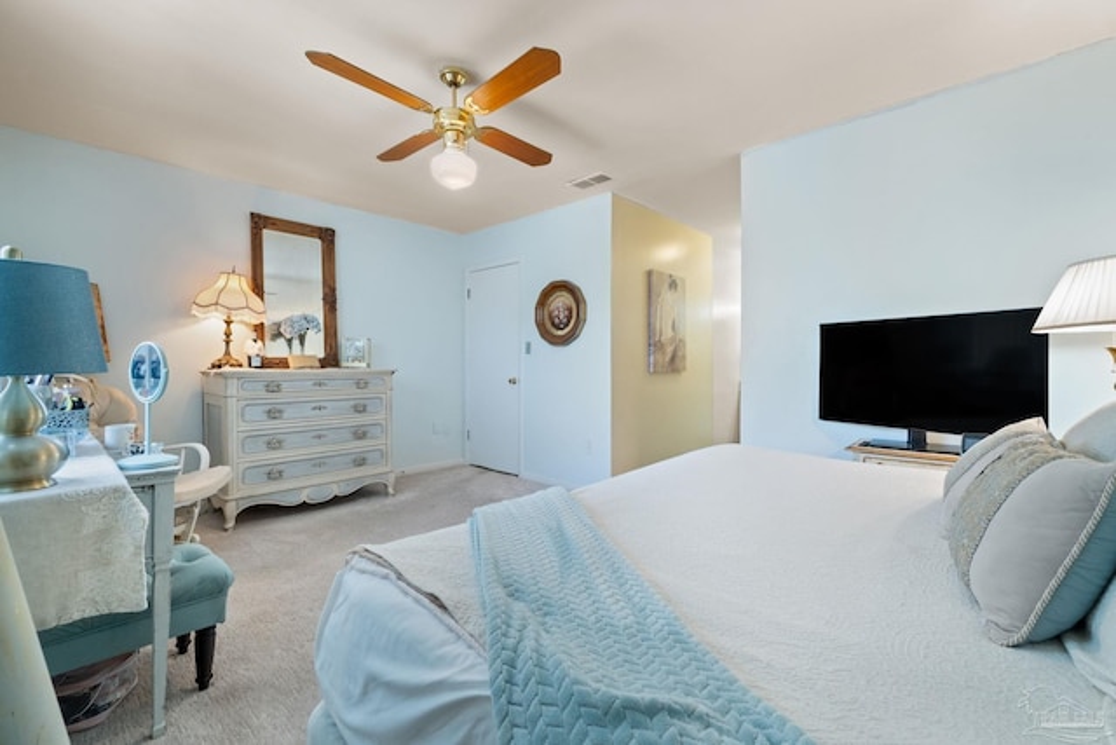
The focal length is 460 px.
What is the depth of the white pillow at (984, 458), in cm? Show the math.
Opposite edges: (1044, 420), (941, 525)
Physical size ≈ 39.5 cm
Apparent size = √((1044 − 941)² + (525 − 420)²) = 147 px
Distance from the camera = focal length × physical size / apparent size = 460 × 39.5 / 147 = 123.6 cm
